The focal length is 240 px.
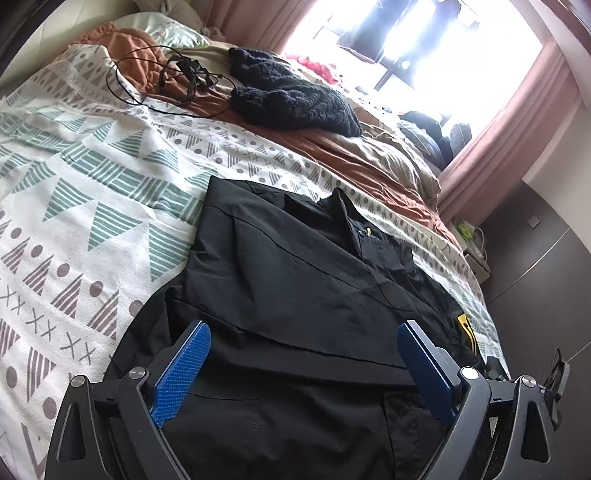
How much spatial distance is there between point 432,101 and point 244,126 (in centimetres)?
222.6

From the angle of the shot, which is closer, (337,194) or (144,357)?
(144,357)

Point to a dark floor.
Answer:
(547, 295)

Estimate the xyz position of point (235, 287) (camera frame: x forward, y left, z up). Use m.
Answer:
(0.227, 0.058, -0.046)

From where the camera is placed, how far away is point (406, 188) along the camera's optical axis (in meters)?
0.854

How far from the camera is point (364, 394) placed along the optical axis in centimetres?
21.0

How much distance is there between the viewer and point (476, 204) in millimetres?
1367

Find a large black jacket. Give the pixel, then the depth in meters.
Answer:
(300,279), 0.284 meters

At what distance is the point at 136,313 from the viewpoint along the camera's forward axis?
170mm

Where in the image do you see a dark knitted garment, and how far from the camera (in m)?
(292, 95), 0.603 m

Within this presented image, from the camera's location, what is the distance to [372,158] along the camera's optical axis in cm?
77.9

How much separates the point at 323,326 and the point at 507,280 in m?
1.728

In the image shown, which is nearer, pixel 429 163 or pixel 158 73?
pixel 158 73

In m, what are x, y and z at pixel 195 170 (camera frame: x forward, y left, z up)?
(0.357, 0.163, 0.114)

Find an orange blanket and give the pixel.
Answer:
(131,48)

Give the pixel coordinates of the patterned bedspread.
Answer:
(84,185)

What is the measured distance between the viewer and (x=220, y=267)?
0.235 meters

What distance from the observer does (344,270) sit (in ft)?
1.123

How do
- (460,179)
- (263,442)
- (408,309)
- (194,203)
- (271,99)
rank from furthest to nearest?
(460,179)
(271,99)
(408,309)
(194,203)
(263,442)

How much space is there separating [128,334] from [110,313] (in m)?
0.037

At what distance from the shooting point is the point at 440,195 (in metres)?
1.343

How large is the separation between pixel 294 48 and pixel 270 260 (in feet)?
5.206
